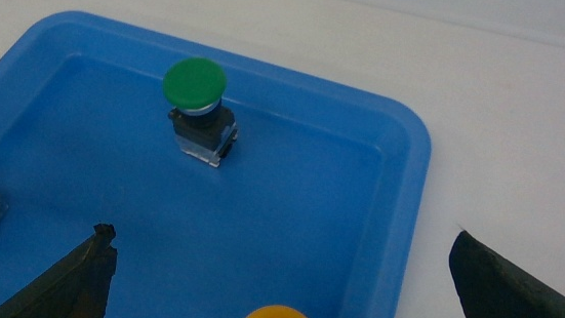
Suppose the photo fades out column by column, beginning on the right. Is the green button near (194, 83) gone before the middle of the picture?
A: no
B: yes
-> A
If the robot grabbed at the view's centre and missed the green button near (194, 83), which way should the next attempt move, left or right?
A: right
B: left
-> B
